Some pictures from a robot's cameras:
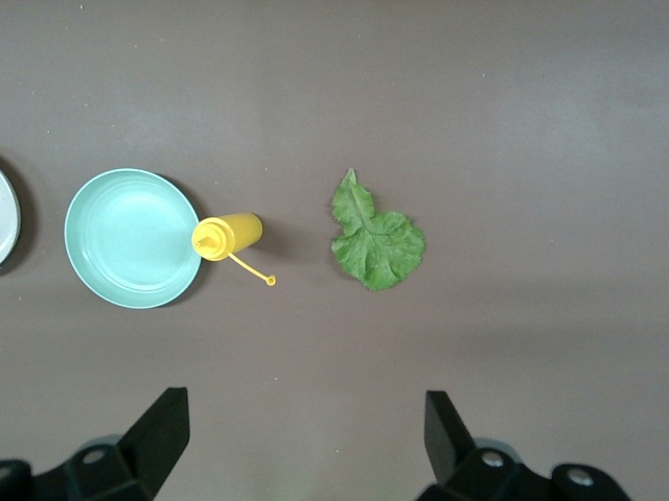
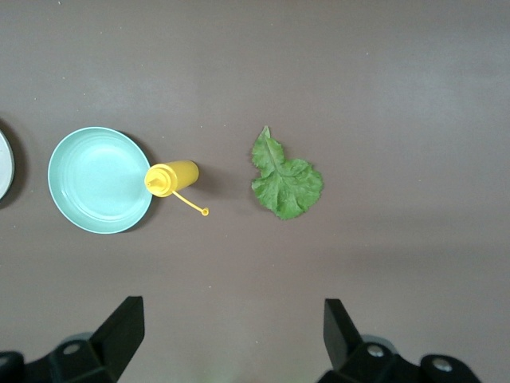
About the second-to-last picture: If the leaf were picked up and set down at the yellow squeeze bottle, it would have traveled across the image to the left.
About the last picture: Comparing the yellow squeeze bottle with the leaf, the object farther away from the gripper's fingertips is the leaf.
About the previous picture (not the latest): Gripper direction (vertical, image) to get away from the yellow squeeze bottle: down.
